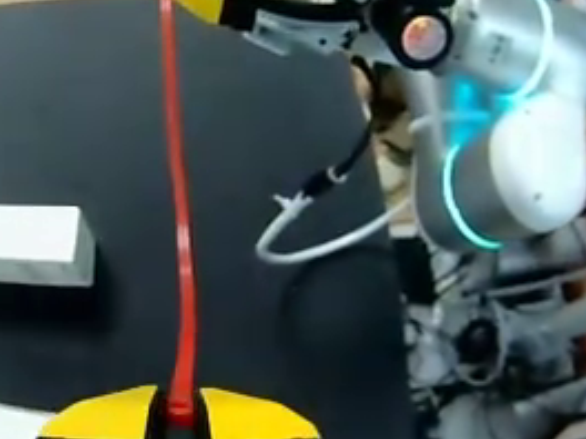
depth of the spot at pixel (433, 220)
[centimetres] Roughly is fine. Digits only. 42
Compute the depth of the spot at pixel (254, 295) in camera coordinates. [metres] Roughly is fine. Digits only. 0.58
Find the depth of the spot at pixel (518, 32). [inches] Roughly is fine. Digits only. 12
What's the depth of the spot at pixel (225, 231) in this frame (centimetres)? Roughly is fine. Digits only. 61
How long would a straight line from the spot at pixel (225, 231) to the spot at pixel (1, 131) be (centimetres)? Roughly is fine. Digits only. 37
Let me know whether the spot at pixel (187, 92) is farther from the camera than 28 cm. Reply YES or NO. YES.
